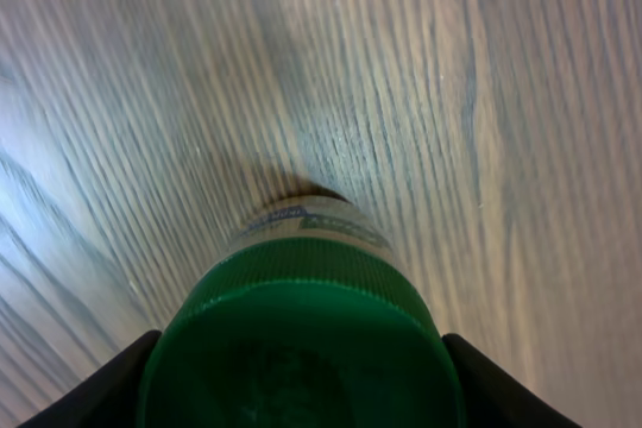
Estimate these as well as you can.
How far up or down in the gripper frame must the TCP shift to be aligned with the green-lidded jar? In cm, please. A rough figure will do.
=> up: 2
